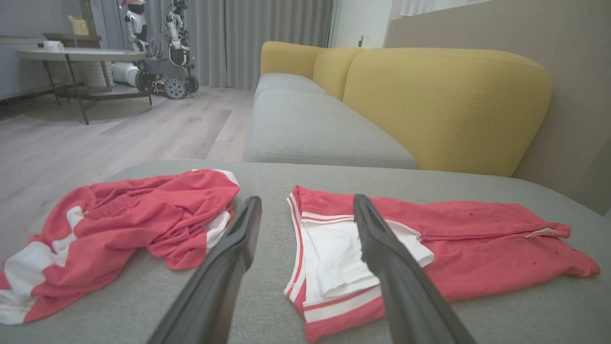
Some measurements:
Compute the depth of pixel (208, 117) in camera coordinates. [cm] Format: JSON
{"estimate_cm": 201.8}
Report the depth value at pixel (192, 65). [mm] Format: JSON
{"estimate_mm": 2687}
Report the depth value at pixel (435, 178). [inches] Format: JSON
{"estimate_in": 20.6}
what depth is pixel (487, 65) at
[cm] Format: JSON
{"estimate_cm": 62.4}
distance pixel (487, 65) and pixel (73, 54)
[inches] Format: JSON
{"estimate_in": 84.7}
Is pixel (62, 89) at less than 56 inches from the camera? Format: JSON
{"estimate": false}
